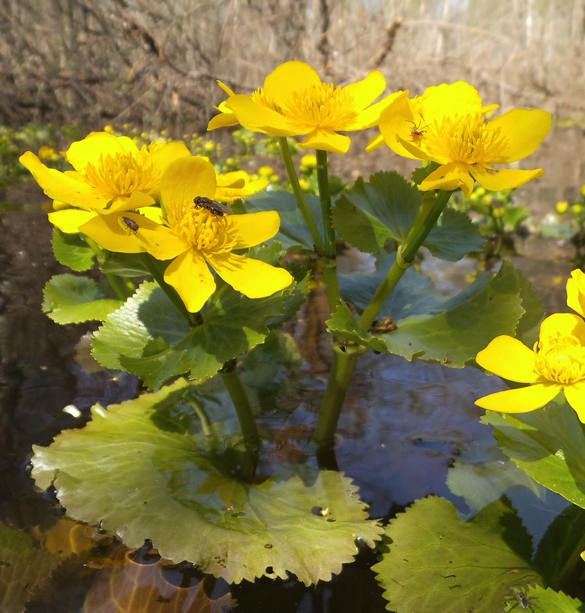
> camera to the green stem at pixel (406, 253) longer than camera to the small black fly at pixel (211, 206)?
yes
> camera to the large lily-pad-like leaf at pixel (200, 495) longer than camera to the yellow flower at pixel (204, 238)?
yes
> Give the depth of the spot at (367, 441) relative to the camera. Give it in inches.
I'd say 8.3 in.
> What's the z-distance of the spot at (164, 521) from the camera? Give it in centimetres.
16.5 cm.
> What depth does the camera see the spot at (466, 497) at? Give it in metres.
Roughly 0.186 m from the viewpoint.
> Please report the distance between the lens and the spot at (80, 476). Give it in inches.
About 6.9 in from the camera.
